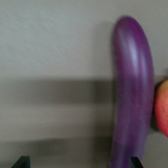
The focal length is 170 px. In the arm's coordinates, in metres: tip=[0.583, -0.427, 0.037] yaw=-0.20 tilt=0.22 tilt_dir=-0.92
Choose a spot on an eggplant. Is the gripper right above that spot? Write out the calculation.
Eggplant: pixel (132, 112)
Where the gripper would land: (76, 139)
Error right in the image ≈ 0.053 m
Error up in the image ≈ 0.043 m
Image right, in the arm's axes = (cos(yaw), sin(yaw)) = (cos(-0.20), sin(-0.20)) = (0.980, -0.199)
Image up, in the arm's axes = (-sin(yaw), cos(yaw)) = (0.199, 0.980)
Move = error right × image right + error up × image up = 0.053 × (0.980, -0.199) + 0.043 × (0.199, 0.980) = (0.060, 0.032) m
New position = tip + move = (0.583, -0.427) + (0.060, 0.032) = (0.643, -0.395) m
Distance to move = √(0.060² + 0.032²) = 0.068 m
Lined up (within 0.02 m)? 0.068 ≥ 0.02, so no
